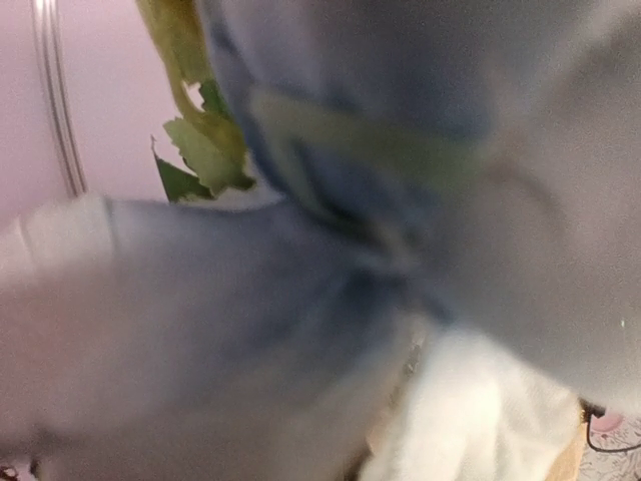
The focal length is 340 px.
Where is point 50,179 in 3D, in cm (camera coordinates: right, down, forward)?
(-44.5, -9.3, 44.4)

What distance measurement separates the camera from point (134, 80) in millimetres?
469

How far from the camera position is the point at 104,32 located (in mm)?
407

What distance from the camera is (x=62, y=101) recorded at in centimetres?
44.3

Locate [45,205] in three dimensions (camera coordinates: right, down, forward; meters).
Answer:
(-0.436, -0.048, 0.426)

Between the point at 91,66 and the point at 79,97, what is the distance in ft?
0.196

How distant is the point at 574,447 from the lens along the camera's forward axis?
381 mm

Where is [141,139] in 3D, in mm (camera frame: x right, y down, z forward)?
(-310, -169, 532)

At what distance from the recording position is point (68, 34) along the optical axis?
0.388 metres

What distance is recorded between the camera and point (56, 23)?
36.6 cm

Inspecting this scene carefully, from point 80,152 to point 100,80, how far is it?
0.142 meters

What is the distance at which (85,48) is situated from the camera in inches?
16.21

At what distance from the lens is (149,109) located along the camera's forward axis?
0.505 meters

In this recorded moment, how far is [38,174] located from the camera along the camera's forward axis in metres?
0.405
